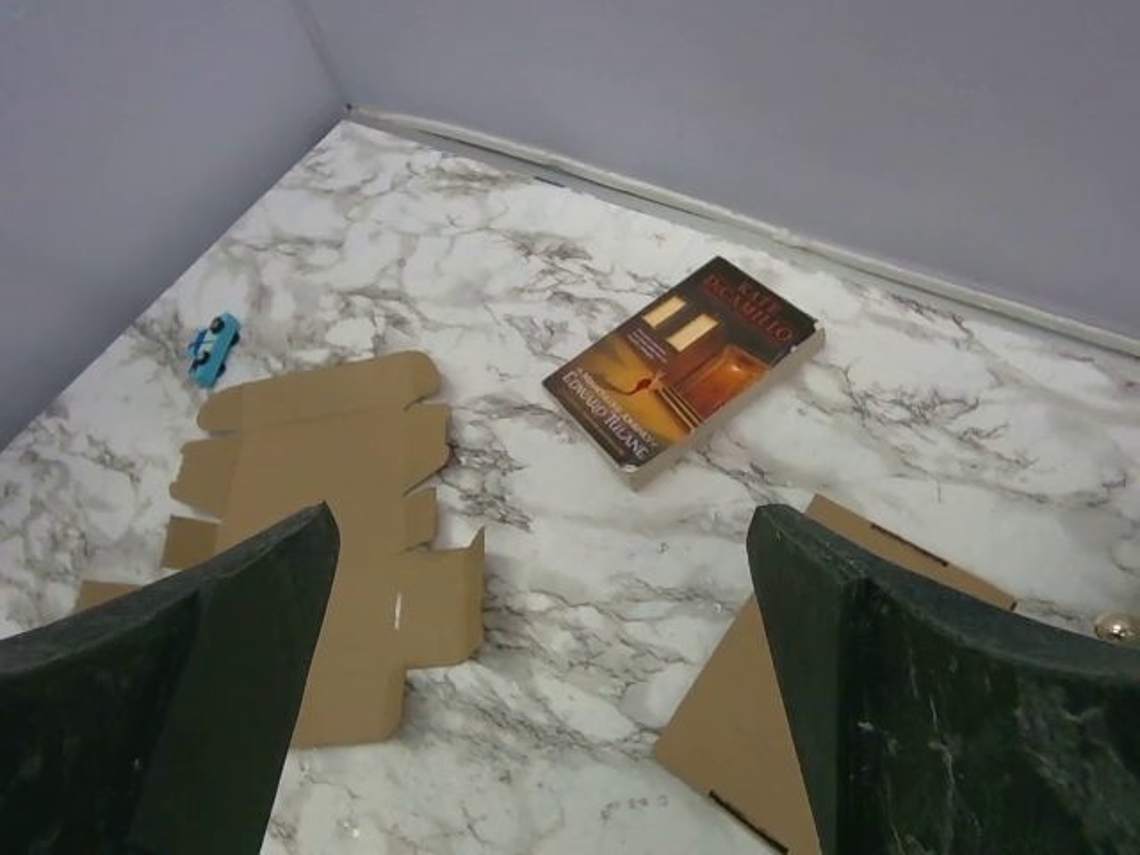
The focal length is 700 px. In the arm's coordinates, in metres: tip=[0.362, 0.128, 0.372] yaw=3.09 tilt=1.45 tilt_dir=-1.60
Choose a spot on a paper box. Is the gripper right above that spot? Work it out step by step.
Paper box: at (725, 743)
Going straight down, the gripper lands at: (669, 745)
Error right in the image ≈ 0.033 m
Error up in the image ≈ 0.000 m
Image right, in the arm's axes = (cos(yaw), sin(yaw)) = (cos(3.09), sin(3.09)) = (-0.999, 0.052)
Image up, in the arm's axes = (-sin(yaw), cos(yaw)) = (-0.052, -0.999)
Move = error right · image right + error up · image up = 0.033 · (-0.999, 0.052) + 0.000 · (-0.052, -0.999) = (-0.033, 0.002) m
Goal = tip + move = (0.362, 0.128) + (-0.033, 0.002) = (0.329, 0.130) m
Distance to move = √((-0.033)² + 0.002²) = 0.033 m
Lined up (within 0.02 m)? 0.033 ≥ 0.02, so no
